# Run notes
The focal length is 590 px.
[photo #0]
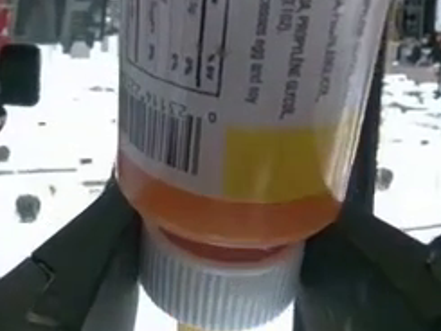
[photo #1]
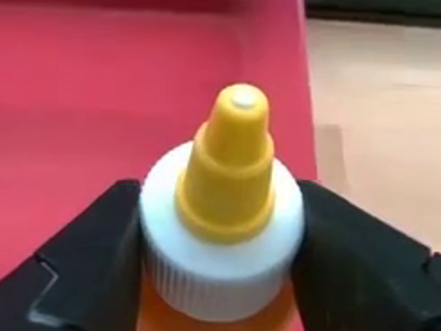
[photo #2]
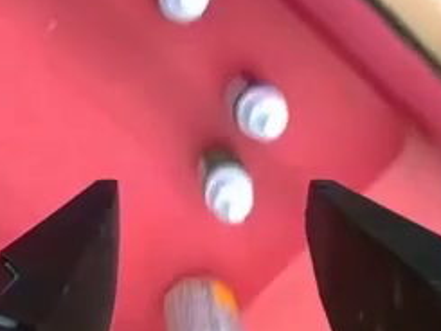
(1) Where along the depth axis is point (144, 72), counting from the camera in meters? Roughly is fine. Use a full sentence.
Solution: Point (144, 72) sits 0.24 m from the camera.
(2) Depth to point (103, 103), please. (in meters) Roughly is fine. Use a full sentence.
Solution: From where the picture was taken, point (103, 103) is about 0.25 m away.
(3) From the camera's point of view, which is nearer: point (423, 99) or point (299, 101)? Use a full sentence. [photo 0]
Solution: Comparing point (423, 99) with point (299, 101), the nearer to the camera is point (299, 101).
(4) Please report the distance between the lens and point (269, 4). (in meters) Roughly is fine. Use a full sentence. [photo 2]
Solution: The distance from the camera to point (269, 4) comes out to 0.24 m.
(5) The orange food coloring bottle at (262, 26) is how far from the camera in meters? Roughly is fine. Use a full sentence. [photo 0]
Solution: The range from the camera to the orange food coloring bottle at (262, 26) is 0.06 m.
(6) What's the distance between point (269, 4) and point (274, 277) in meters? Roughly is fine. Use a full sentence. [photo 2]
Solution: The distance from point (269, 4) to point (274, 277) is 0.13 m.
